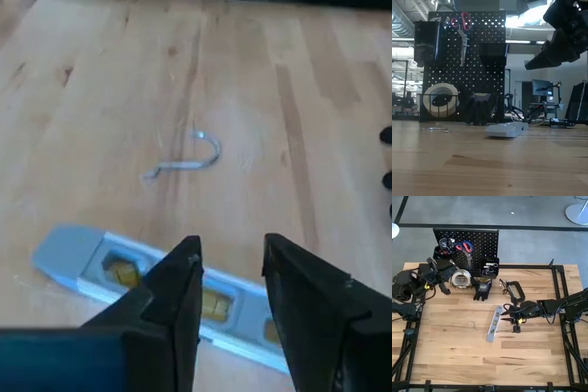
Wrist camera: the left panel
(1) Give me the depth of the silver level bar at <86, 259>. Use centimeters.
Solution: 22.4 cm
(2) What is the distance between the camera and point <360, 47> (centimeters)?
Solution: 43.6 cm
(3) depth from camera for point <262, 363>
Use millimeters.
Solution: 204 mm
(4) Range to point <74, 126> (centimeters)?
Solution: 32.0 cm
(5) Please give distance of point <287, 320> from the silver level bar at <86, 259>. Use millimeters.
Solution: 166 mm
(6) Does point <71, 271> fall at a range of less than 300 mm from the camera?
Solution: Yes
